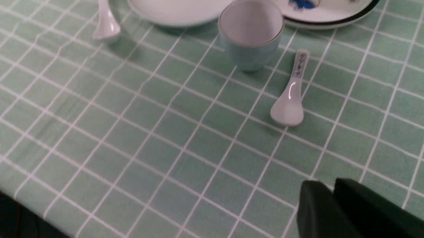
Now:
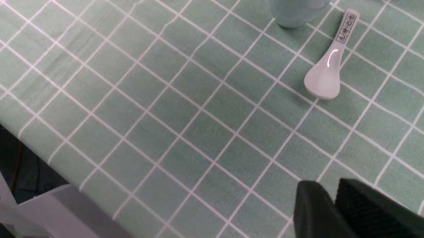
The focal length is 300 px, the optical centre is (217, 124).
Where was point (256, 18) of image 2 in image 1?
[223, 66]
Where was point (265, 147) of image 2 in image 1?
[247, 176]
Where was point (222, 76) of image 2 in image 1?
[198, 119]
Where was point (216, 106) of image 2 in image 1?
[196, 145]
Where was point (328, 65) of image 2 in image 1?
[289, 97]
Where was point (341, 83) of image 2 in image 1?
[305, 110]
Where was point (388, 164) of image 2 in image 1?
[363, 177]
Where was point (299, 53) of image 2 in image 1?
[263, 91]
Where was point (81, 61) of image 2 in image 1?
[70, 123]
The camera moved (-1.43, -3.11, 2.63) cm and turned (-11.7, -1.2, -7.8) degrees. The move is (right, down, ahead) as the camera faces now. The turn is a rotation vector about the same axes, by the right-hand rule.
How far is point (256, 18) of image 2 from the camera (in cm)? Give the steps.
Match in image 1: (223, 66)
Lens distortion: small
Corrected for the turn = (223, 66) rotated by (11.7, 1.2, 7.8) degrees = (243, 1)
Shift in y = 1 − 18 = -17 px
Pixels from centre = 1 − 124 = -123 px
Depth = (focal length × move down − pixels from centre × move ahead) / shift = (300 × (-3.11) − (-123) × 2.63) / (-17) = (-933 − (-323.49)) / (-17) = -609.51 / (-17) = 35.9 cm
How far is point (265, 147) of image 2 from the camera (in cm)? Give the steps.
Match in image 1: (247, 176)
Lens distortion: small
Corrected for the turn = (247, 176) rotated by (11.7, 1.2, 7.8) degrees = (250, 118)
Shift in y = 118 − 147 = -29 px
Pixels from centre = 118 − 124 = -6 px
Depth = (focal length × move down − pixels from centre × move ahead) / shift = (300 × (-3.11) − (-6) × 2.63) / (-29) = (-933 − (-15.78)) / (-29) = -917.22 / (-29) = 31.6 cm
